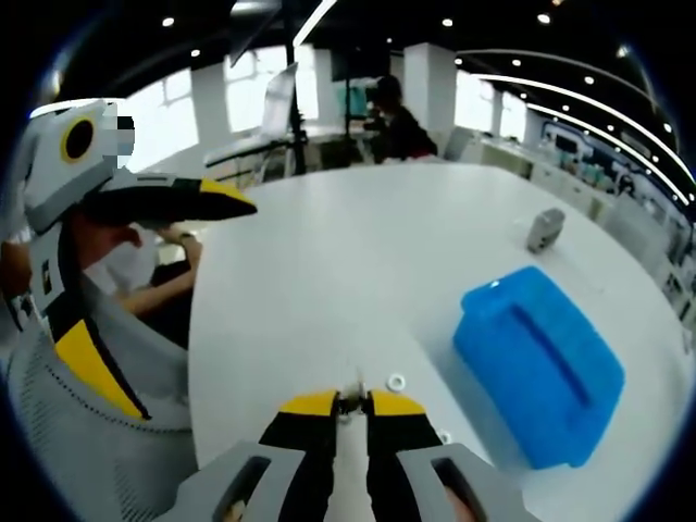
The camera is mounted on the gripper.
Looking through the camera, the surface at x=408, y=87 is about 263 centimetres away.
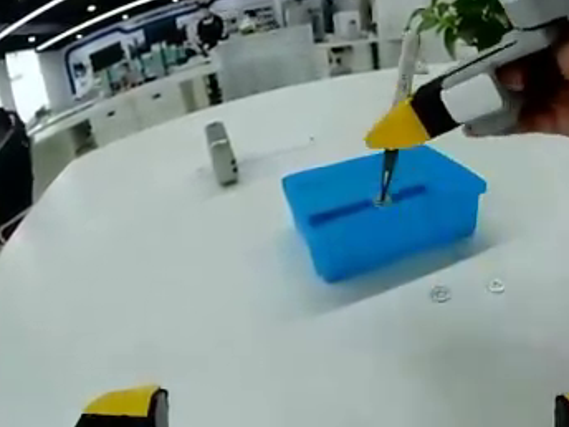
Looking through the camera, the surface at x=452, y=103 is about 16 centimetres away.
